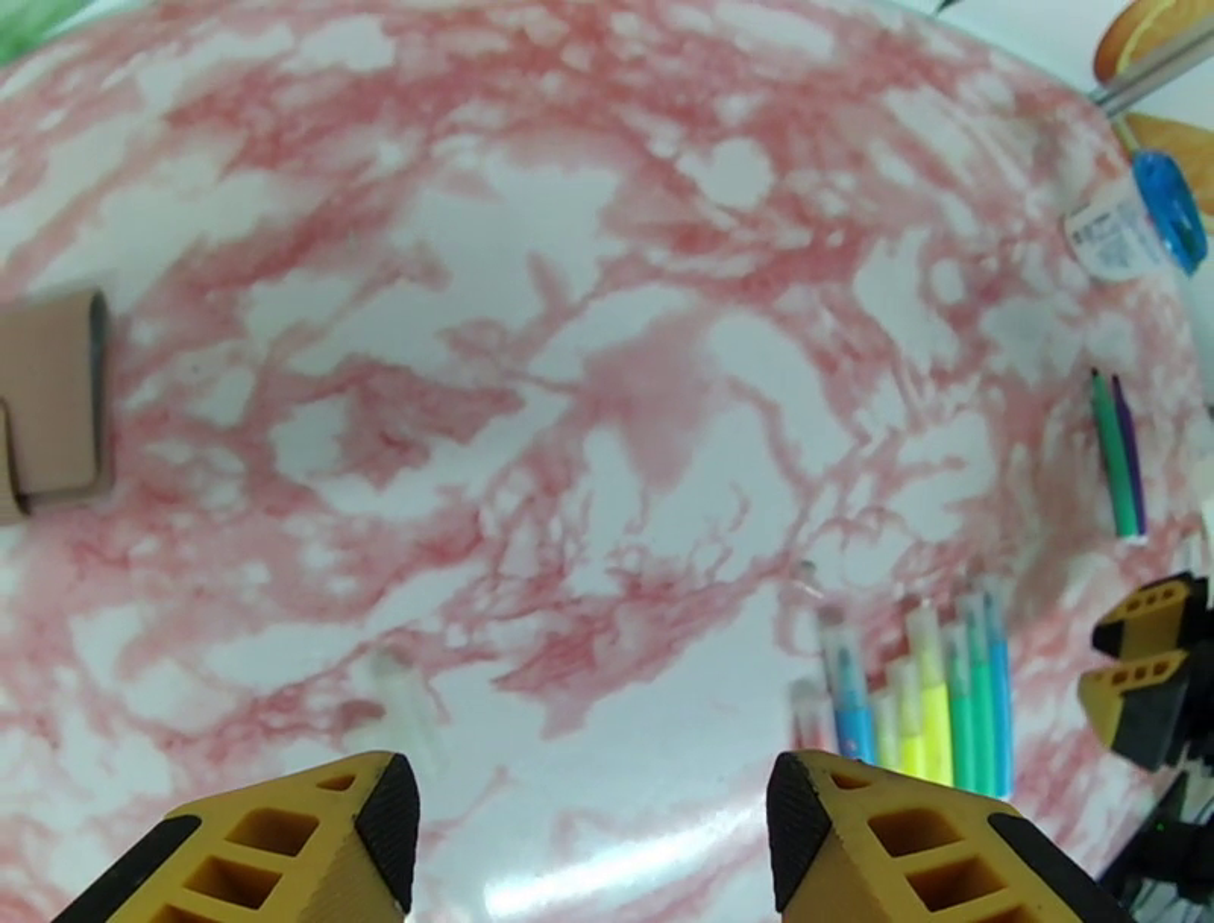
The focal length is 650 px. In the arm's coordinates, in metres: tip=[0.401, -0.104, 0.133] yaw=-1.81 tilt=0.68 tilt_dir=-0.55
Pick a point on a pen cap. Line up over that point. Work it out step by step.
Pen cap: at (920, 623)
Going straight down, the gripper lands at: (507, 672)
Error right in the image ≈ 0.182 m
Error up in the image ≈ 0.007 m
Image right, in the arm's axes = (cos(yaw), sin(yaw)) = (cos(-1.81), sin(-1.81)) = (-0.237, -0.972)
Image up, in the arm's axes = (-sin(yaw), cos(yaw)) = (0.972, -0.237)
Move = error right × image right + error up × image up = 0.182 × (-0.237, -0.972) + 0.007 × (0.972, -0.237) = (-0.036, -0.179) m
New position = tip + move = (0.401, -0.104) + (-0.036, -0.179) = (0.365, -0.283) m
Length of the move = √((-0.036)² + (-0.179)²) = 0.183 m
Lined up to begin with (within 0.02 m)? 0.183 ≥ 0.02, so no
